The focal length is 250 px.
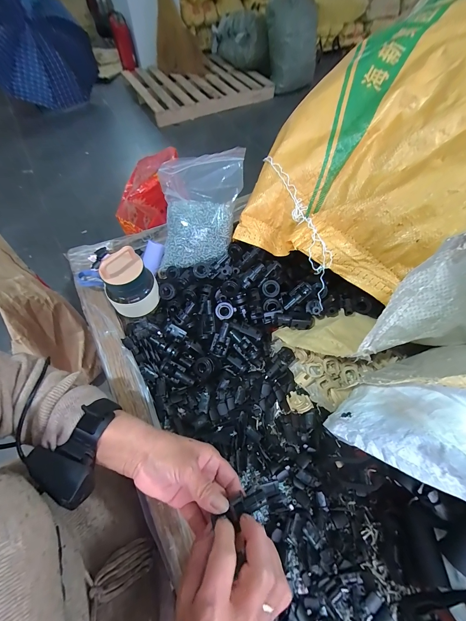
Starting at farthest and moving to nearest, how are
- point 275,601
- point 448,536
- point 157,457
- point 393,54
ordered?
point 393,54 → point 448,536 → point 157,457 → point 275,601

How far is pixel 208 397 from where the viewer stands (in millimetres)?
356

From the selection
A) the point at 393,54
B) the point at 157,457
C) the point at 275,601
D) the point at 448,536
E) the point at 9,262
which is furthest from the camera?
the point at 9,262

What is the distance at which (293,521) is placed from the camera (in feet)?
0.951

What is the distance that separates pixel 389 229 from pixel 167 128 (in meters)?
2.646

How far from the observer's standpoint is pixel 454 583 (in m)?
0.280

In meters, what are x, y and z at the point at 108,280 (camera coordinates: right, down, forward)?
(-0.174, -0.043, 0.336)

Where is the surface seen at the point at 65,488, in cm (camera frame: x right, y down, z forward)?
(-15.7, 16.5, 22.8)

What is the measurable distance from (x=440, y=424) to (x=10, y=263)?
41.11 inches

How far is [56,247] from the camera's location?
141.0 cm

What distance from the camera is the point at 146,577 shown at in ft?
0.982

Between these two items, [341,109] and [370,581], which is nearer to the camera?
[370,581]

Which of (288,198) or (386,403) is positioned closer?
(386,403)

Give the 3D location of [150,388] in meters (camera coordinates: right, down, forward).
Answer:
(-0.121, 0.113, 0.356)

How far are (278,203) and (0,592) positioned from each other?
493 mm

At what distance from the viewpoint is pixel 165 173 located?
364mm

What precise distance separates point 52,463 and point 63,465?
0.012 m

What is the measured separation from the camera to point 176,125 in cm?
223.3

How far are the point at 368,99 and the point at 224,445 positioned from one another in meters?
0.544

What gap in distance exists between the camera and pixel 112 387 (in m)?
0.360

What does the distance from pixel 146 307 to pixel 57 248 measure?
1.409 metres

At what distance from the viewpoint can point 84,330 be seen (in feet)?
2.876

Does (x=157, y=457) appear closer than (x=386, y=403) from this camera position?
Yes
